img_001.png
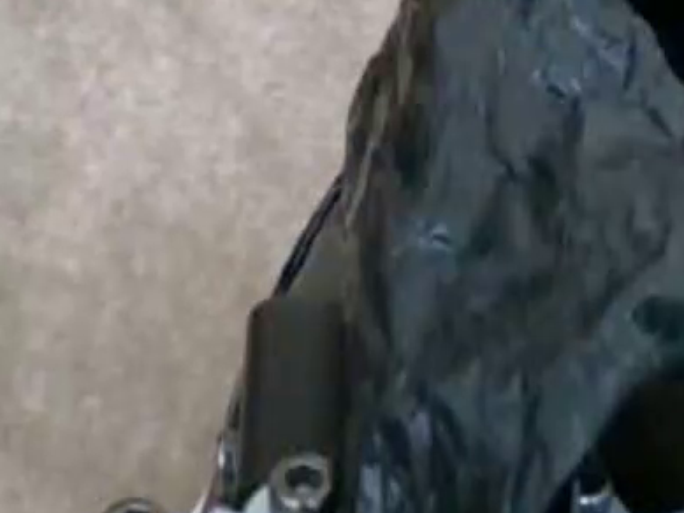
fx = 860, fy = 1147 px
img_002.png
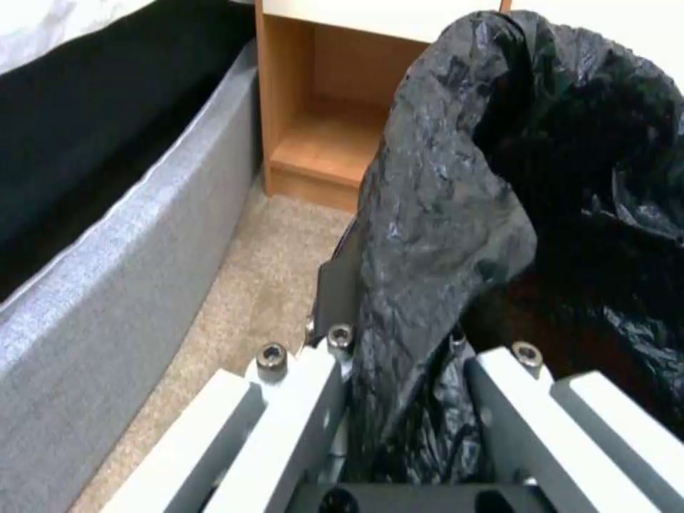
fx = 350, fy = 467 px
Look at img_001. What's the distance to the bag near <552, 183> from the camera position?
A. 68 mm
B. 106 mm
B.
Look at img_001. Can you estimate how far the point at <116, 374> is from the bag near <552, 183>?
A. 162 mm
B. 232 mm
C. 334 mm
C.
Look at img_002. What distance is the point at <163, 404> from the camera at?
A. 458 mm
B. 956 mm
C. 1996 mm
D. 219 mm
A.
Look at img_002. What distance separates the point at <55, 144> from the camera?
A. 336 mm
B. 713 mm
A.
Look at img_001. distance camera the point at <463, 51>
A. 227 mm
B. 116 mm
B.
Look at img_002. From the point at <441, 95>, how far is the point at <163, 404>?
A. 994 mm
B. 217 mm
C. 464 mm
C.
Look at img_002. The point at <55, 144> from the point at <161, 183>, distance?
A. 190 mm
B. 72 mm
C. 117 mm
C.
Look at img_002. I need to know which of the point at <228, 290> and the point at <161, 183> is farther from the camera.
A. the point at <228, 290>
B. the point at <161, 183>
A.
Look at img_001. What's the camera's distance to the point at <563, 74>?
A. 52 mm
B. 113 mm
B.
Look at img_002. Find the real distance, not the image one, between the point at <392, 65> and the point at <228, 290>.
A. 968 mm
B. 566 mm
B.
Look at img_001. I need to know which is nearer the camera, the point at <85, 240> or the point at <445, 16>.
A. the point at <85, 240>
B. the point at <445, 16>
B.
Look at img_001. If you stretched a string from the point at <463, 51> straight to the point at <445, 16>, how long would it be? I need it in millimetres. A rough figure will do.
5 mm
